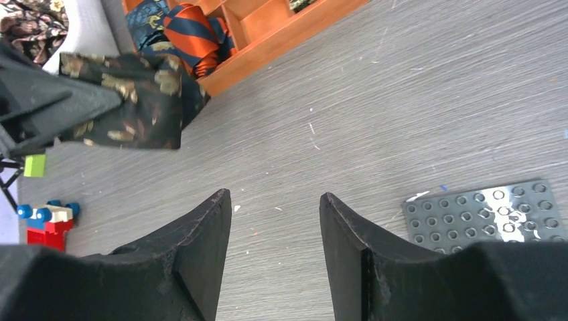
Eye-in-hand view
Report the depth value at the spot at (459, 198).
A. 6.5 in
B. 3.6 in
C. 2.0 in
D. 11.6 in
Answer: D.
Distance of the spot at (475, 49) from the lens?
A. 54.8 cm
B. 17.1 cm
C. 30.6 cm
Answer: C.
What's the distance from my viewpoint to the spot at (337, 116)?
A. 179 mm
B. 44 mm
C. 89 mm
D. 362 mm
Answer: D.
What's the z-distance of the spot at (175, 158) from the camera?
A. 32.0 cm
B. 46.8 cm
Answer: B.
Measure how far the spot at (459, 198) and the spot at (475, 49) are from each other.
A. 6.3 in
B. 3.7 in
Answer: A.
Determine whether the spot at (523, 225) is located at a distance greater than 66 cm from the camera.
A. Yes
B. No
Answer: B.
